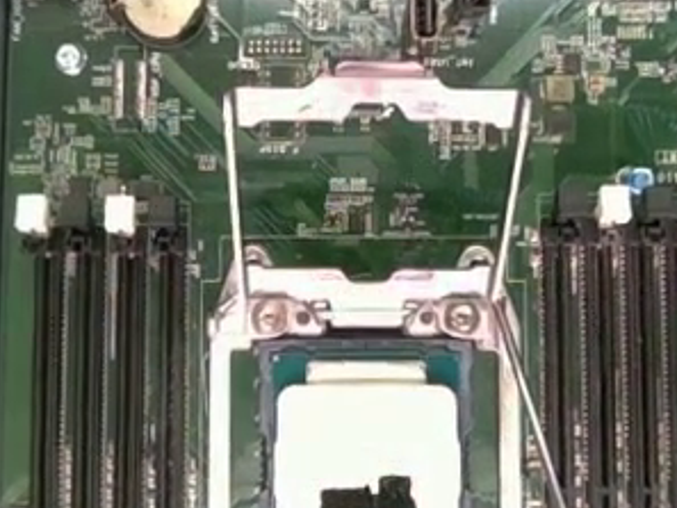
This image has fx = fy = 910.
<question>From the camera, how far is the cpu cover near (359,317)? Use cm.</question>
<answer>22.1</answer>
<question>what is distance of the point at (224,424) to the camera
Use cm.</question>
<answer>22.4</answer>
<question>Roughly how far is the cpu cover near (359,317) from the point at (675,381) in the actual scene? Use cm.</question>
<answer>7.8</answer>
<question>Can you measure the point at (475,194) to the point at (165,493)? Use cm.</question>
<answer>10.5</answer>
